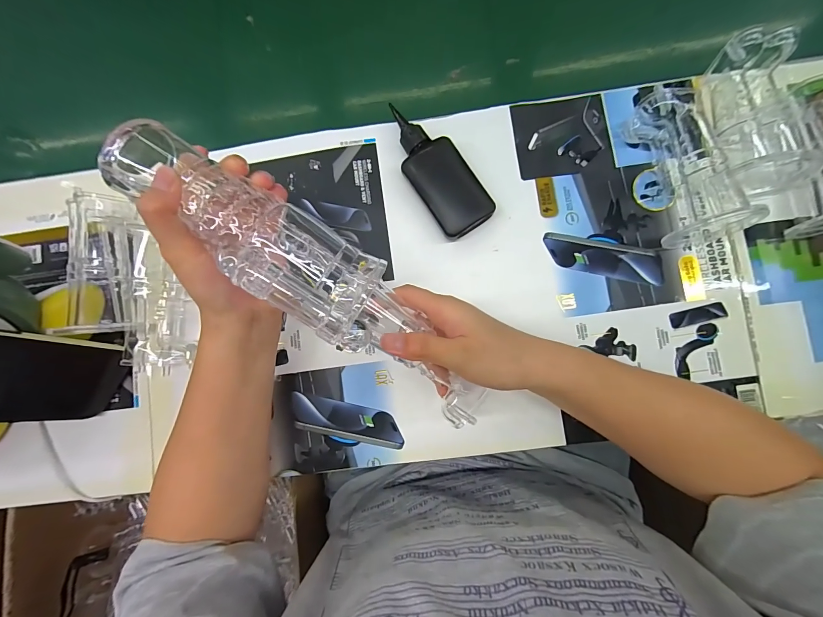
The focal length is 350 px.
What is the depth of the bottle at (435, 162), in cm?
33.4
